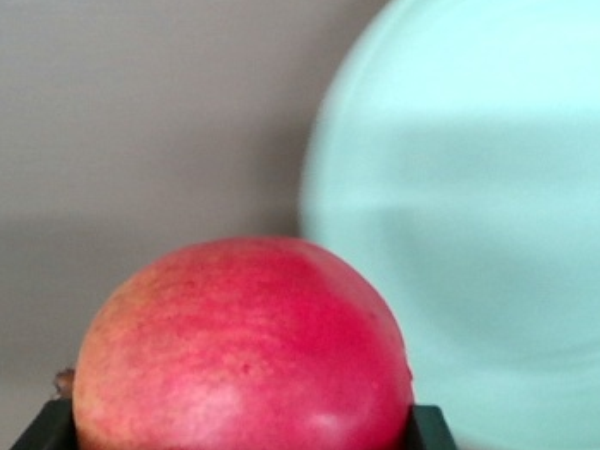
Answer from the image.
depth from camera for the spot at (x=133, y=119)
274 mm
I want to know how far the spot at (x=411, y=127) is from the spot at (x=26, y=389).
205 mm
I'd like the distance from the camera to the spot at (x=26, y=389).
301 mm
